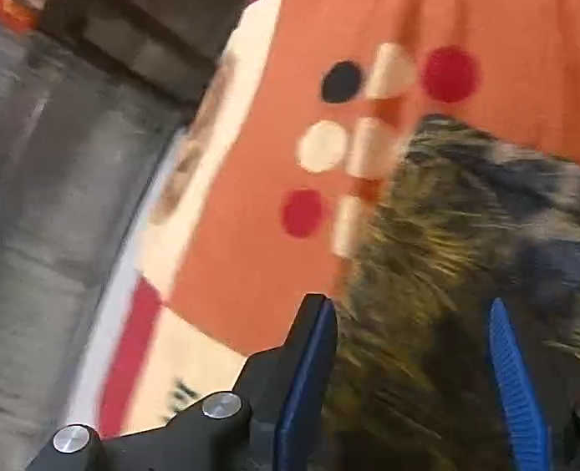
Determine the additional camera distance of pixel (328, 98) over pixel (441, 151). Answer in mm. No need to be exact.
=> about 100 mm
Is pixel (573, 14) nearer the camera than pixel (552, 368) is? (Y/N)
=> N
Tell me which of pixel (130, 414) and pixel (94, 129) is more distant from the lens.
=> pixel (94, 129)
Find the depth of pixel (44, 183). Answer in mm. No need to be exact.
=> about 2131 mm
